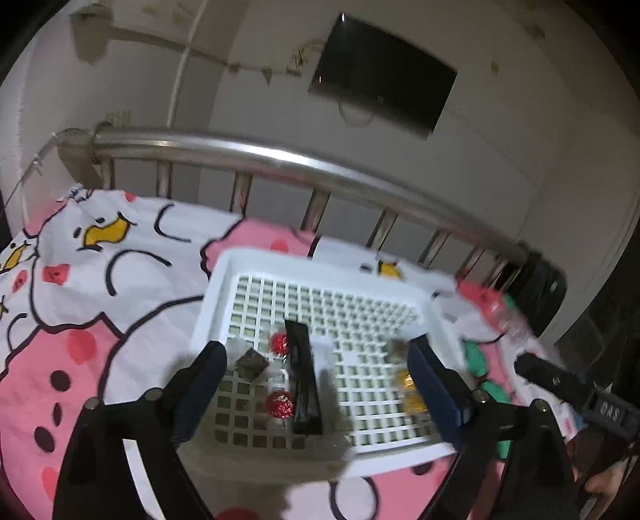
The white basket and the long black snack bar differ in depth, and the closer of them is the long black snack bar.
Looking through the camera, the dark wrapped square is about 199 millimeters away.
The real-world width of the long black snack bar is close to 22 millimeters.
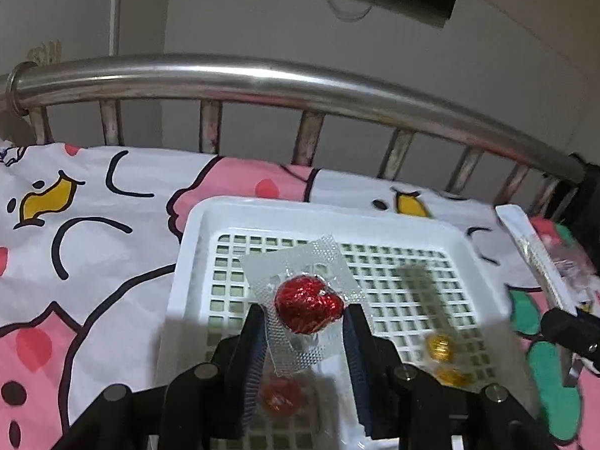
The red foil candy and the white tray differ in depth, and the closer of them is the red foil candy.
The real-world width of the red foil candy is close to 24 millimeters.
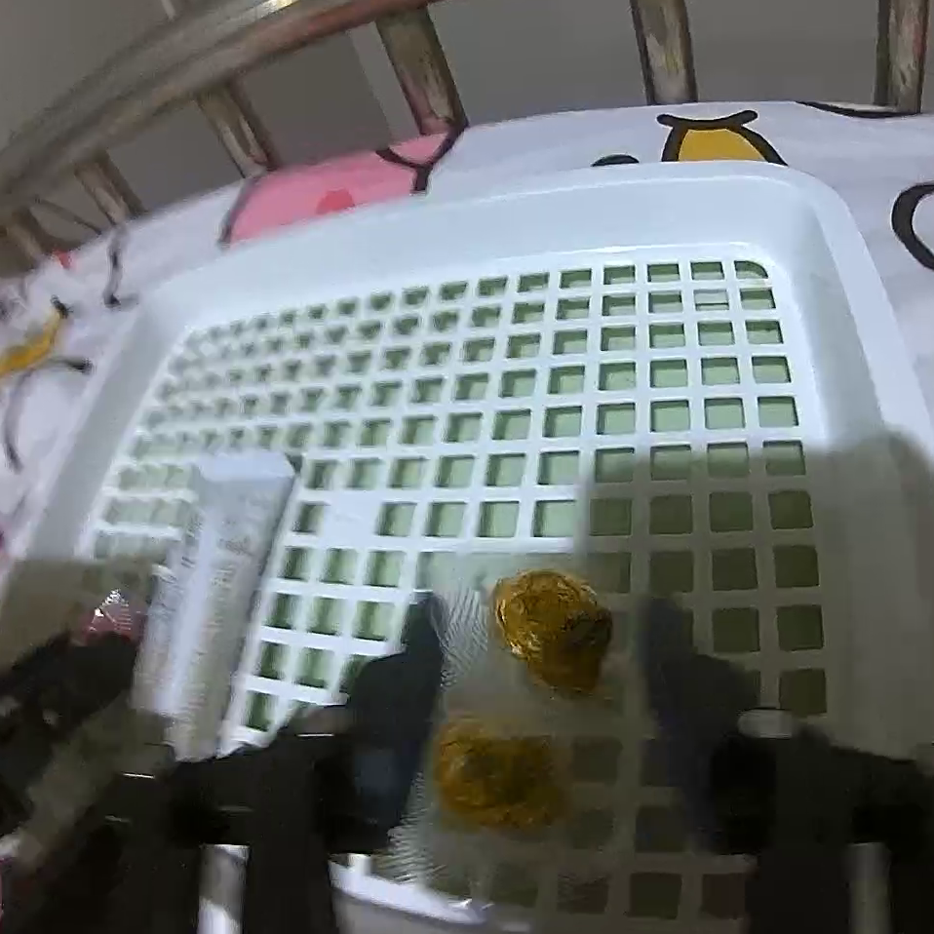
The real-world width of the gold foil chocolate is close to 27 millimeters.
